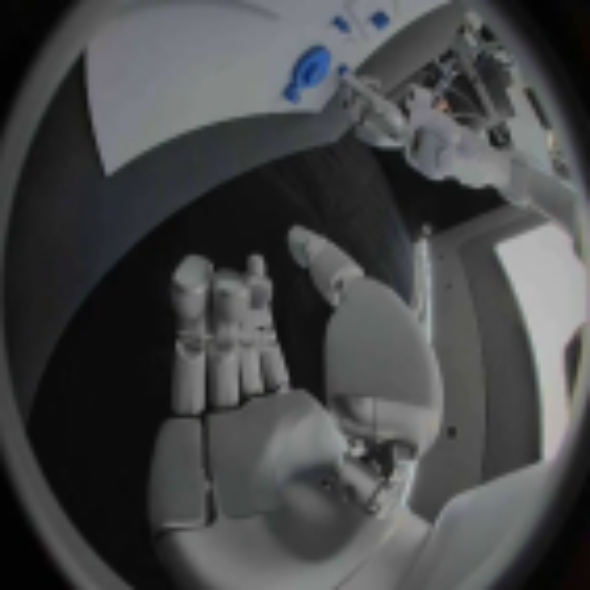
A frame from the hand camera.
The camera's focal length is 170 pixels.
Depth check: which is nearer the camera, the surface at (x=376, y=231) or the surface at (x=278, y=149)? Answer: The surface at (x=278, y=149).
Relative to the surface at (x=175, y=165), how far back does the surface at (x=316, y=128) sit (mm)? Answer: 239mm.
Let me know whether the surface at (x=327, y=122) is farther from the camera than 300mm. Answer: Yes.
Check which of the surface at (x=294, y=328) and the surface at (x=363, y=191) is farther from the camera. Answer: The surface at (x=363, y=191).
